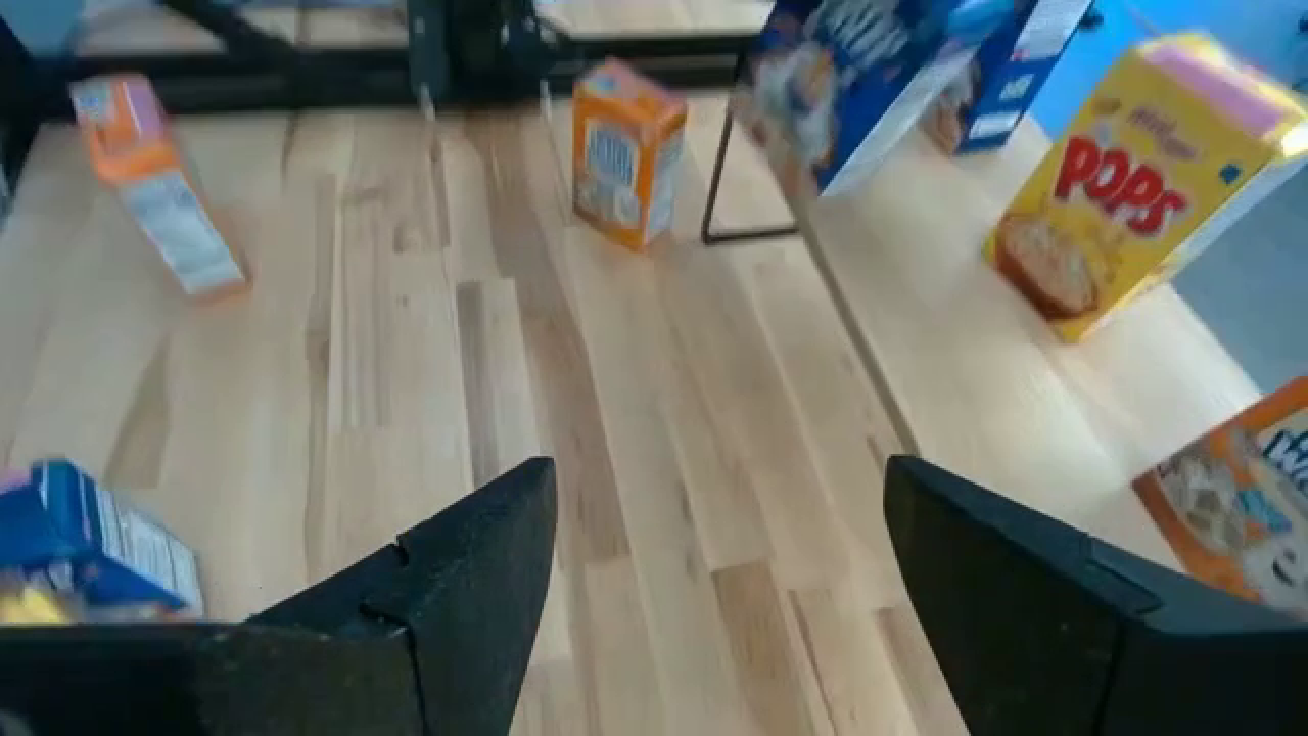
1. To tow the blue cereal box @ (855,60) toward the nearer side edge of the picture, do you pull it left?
no
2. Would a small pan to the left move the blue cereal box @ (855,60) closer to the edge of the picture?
yes
